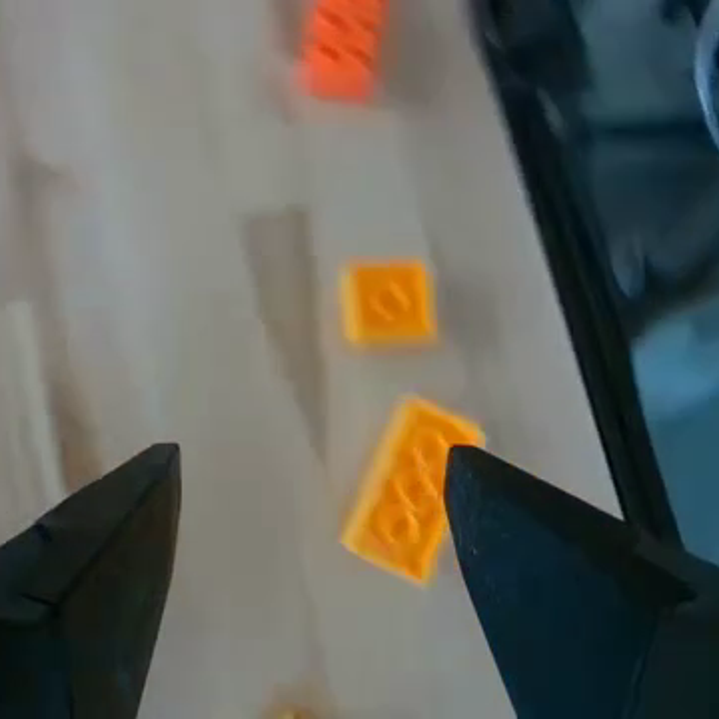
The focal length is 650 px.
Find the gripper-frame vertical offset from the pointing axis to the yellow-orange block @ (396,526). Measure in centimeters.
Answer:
In the end effector's frame, the vertical correction needed to align with the yellow-orange block @ (396,526) is 8.8 cm down.
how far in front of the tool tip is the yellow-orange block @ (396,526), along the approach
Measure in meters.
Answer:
The along-axis distance from the fingertips to the yellow-orange block @ (396,526) works out to 0.116 m.
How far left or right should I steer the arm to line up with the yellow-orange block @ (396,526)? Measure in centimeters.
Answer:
Compared with the fingertips, the yellow-orange block @ (396,526) sits off to the side by 4.0 cm right.
